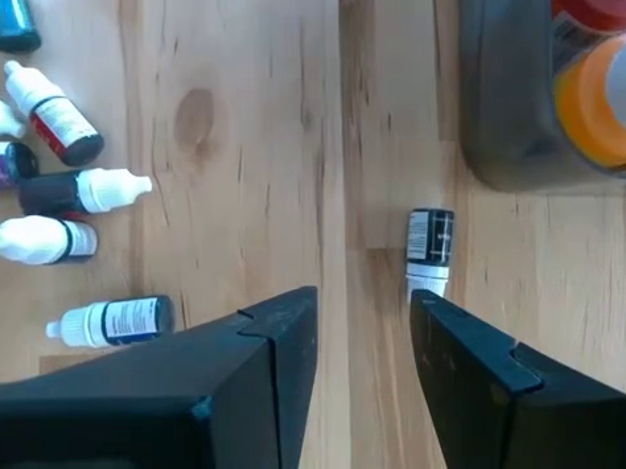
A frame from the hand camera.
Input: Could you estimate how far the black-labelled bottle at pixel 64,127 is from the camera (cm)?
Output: About 16.8 centimeters.
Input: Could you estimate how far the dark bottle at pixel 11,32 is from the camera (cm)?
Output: About 17.5 centimeters.
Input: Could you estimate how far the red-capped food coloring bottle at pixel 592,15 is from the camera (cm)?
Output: About 12.3 centimeters.
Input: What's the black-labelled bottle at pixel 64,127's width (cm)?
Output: roughly 1.7 centimeters
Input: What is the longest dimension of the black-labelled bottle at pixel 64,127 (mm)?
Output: It's about 51 millimeters long.
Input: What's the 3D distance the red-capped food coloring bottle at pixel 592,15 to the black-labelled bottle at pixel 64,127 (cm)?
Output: It's about 18.7 centimeters.
